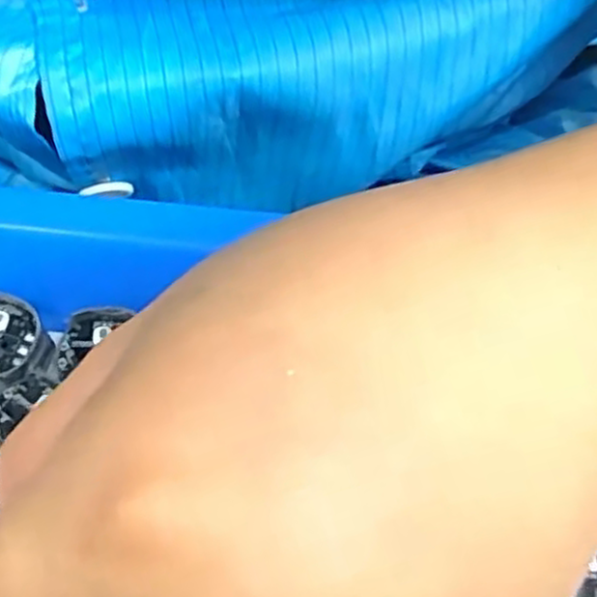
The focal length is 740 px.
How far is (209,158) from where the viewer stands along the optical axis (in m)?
0.255

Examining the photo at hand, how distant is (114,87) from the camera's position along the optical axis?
21.5 centimetres

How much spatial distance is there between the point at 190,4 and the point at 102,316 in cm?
10.2

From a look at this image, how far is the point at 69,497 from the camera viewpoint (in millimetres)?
88

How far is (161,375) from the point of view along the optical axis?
9.5cm

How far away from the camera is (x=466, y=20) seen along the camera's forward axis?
0.766 ft

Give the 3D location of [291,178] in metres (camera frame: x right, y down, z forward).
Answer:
(-0.003, -0.040, 0.255)

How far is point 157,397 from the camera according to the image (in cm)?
9.2

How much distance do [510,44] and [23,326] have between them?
169mm

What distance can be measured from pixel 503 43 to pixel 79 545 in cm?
20.6

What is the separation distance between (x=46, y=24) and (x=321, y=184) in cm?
10.0

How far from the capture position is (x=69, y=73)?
0.214m

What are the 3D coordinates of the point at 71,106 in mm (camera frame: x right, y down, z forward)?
(-67, -55, 215)

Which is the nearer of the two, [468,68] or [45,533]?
[45,533]

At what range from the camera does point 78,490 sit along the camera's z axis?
0.088m

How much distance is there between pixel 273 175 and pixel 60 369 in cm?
10.1

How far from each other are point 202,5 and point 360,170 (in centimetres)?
7.1

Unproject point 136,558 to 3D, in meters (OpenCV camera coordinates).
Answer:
(-0.019, 0.031, 0.084)

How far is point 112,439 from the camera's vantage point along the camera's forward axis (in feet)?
0.293
